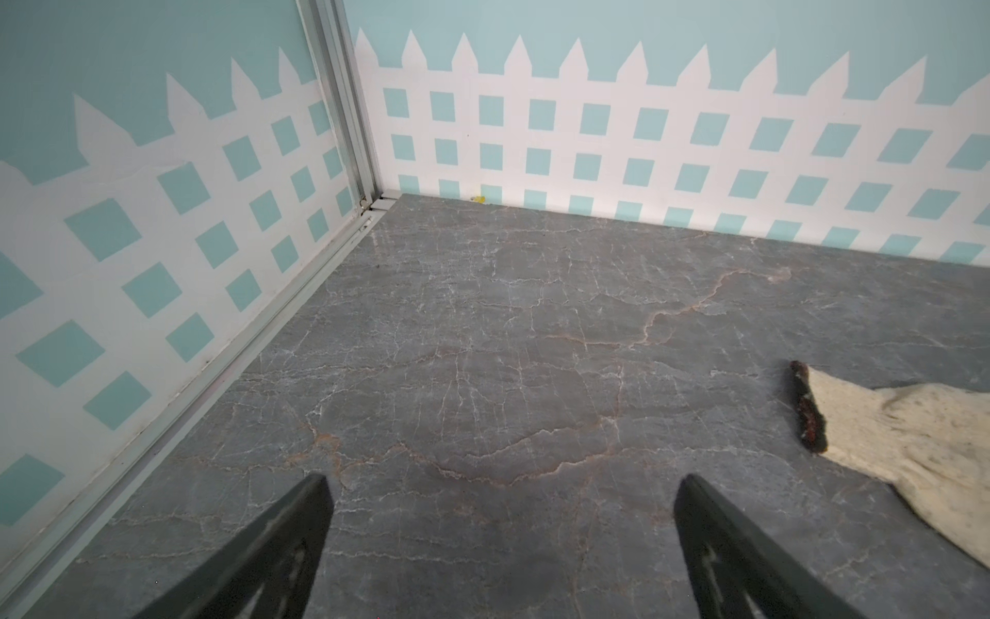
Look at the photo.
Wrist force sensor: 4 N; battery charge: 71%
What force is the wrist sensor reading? 4 N
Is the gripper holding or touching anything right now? No, nothing
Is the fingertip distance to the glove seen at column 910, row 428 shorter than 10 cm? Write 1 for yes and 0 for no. 0
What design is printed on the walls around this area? The walls show a white picket fence with a lattice pattern against a pale teal background.
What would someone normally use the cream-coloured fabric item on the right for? Protecting a hand during work
